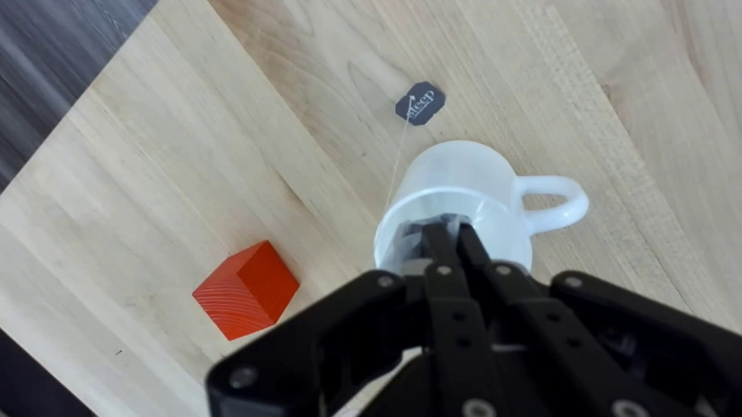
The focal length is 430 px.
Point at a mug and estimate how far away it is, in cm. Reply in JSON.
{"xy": [462, 181], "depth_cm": 20.4}
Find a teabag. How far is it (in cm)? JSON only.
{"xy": [403, 239], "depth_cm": 20.0}
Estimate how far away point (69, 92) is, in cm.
143.1
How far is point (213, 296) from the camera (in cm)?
32.2
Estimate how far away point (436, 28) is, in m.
0.254
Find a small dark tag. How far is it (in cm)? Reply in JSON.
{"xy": [415, 110], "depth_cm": 27.8}
